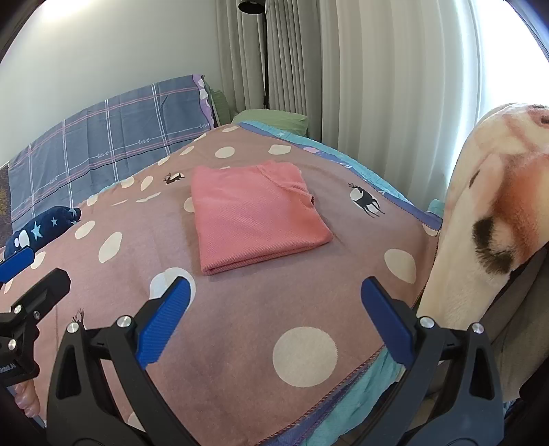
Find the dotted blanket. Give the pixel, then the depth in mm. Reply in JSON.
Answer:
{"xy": [240, 308], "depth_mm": 223}

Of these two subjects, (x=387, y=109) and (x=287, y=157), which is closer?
(x=287, y=157)

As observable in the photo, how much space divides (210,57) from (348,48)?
1.049m

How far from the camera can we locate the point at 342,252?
0.979 feet

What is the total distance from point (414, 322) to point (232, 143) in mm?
741

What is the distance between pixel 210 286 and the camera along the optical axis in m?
0.242

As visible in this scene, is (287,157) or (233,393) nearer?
(233,393)

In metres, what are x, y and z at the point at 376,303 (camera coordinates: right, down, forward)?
(0.049, 0.042, 0.088)

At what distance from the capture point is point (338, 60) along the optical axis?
2.294 ft

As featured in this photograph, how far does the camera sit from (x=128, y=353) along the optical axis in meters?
0.046

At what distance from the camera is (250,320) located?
0.211 m

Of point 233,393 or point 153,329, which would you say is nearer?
point 153,329

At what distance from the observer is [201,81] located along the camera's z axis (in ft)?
3.506

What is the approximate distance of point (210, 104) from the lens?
1103 millimetres

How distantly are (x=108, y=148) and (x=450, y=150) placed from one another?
1531 millimetres

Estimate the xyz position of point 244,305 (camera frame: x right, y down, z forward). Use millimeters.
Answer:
(-34, 100, 226)

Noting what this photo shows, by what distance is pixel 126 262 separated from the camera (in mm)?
264

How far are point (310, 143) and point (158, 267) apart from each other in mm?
590
